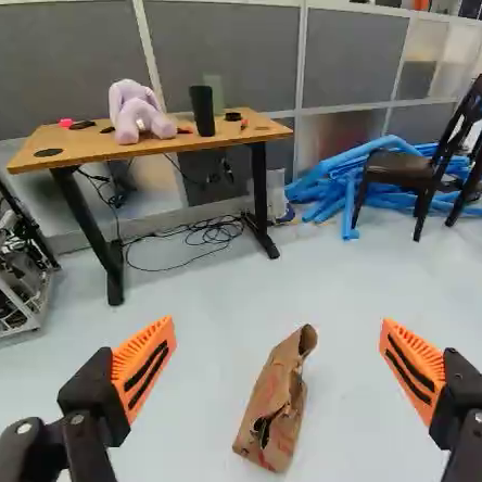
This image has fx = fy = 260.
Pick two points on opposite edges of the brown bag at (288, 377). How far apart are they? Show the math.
True span: about 44.8 cm
Edge pixels: (257, 464), (307, 325)
Apparent span = sqrt((307 - 257)^2 + (464 - 325)^2) = 148 px
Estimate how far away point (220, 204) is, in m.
1.890
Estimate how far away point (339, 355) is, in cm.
110.5
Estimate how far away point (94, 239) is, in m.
1.163
